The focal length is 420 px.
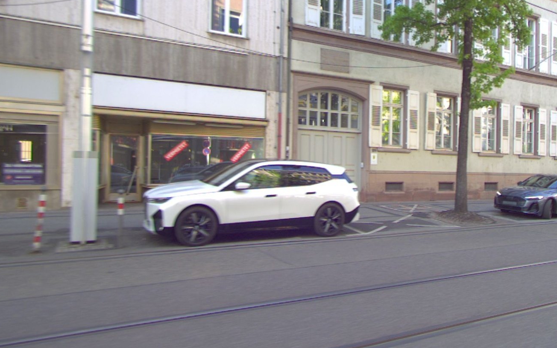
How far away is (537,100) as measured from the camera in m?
20.3

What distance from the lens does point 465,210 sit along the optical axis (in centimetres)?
1259

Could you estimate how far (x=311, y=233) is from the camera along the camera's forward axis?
9.80 m

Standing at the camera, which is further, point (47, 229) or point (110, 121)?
point (110, 121)

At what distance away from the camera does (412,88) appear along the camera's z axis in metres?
17.1

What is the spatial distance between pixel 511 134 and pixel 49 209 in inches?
758

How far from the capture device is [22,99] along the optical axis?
12095 millimetres

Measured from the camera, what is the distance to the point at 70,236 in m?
8.44

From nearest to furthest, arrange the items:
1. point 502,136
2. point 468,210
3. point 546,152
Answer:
point 468,210 < point 502,136 < point 546,152

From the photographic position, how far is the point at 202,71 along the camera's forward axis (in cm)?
1378

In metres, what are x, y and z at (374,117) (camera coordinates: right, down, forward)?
(3.83, -2.17, 16.32)

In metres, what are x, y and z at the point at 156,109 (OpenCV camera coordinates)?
(-3.66, -1.90, 13.32)

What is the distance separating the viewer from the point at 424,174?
17.4m

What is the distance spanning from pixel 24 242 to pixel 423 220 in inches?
372

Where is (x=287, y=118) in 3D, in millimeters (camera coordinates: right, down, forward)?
(334, -1864, 14854)

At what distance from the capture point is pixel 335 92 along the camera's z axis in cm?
1606

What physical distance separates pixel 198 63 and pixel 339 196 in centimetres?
682

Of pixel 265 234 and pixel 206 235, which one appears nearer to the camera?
pixel 206 235

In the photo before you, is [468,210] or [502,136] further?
[502,136]

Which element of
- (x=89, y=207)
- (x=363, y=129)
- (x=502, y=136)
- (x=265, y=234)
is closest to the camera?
(x=89, y=207)

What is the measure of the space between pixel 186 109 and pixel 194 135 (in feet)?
2.99

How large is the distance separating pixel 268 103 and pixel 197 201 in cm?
682

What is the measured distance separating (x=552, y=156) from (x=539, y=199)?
10.1 m
